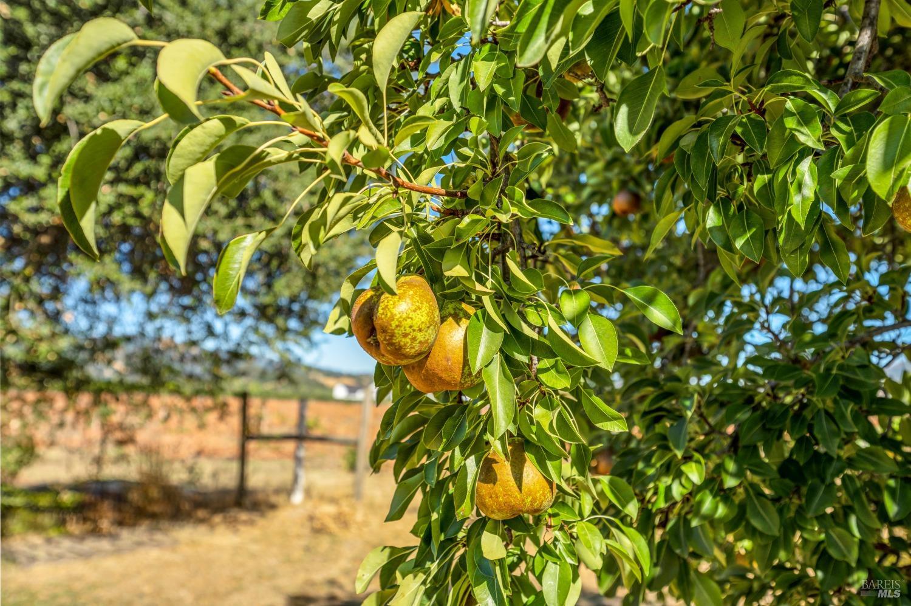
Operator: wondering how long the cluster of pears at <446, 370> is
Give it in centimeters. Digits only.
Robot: 23.5
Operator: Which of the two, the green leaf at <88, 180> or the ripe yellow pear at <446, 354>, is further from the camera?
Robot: ripe yellow pear
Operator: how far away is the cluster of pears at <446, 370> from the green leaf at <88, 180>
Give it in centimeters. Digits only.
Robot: 30.8
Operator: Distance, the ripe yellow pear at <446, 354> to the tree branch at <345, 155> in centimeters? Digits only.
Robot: 18.5
